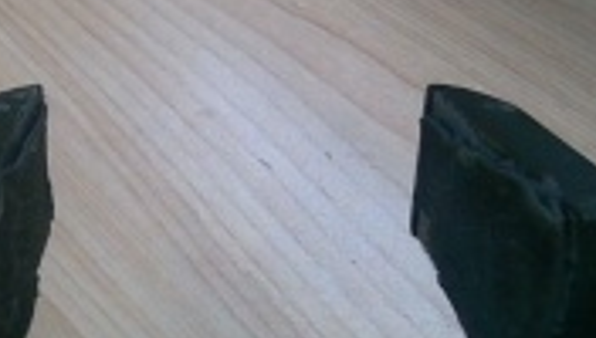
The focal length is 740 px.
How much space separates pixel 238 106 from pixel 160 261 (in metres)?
0.052

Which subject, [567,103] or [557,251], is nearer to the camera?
[557,251]

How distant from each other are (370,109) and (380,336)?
0.063 m

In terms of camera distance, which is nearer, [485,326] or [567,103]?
[485,326]

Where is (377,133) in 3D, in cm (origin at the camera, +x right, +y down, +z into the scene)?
(2.1, -1.0, 21.1)

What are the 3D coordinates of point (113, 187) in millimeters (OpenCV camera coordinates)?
(-54, 6, 211)

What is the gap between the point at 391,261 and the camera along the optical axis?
0.637 ft

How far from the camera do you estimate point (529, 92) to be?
0.696ft

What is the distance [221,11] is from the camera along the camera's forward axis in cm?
23.6

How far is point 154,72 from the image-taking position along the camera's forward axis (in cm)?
22.7

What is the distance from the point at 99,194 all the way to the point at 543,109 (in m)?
0.124

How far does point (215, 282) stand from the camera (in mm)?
196

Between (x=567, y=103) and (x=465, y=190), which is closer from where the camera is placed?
(x=465, y=190)

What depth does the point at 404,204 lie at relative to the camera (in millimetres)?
201

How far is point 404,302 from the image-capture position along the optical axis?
189 millimetres

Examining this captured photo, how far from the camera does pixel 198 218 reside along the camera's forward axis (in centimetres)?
20.4

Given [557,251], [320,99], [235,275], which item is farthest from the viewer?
[320,99]

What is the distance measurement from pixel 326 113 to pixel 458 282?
123 mm

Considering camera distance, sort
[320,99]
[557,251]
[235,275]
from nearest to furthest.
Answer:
[557,251] < [235,275] < [320,99]

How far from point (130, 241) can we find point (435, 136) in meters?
0.124

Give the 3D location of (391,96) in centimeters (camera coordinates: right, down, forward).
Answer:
(2.6, -2.1, 21.6)

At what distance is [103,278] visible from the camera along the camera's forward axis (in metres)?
0.198

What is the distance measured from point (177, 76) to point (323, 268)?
7.6 centimetres
